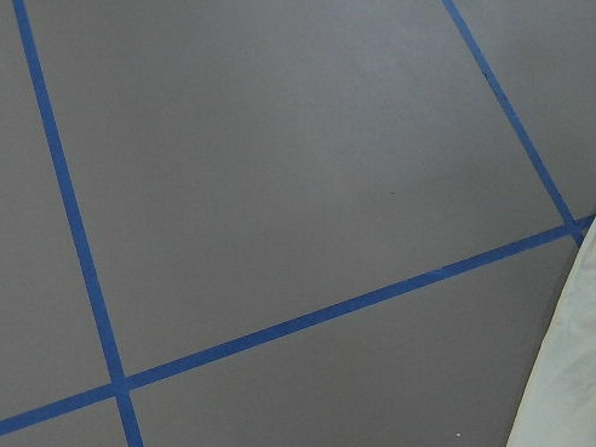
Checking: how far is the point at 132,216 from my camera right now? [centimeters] 45.4cm or so.
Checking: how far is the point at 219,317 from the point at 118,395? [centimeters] Around 9.2cm.
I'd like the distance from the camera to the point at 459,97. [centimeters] The camera is 53.8cm from the point at 459,97.
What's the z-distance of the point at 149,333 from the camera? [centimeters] I'd estimate 42.2cm.
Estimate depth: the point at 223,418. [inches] The depth is 16.1in.
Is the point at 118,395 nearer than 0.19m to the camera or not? No.
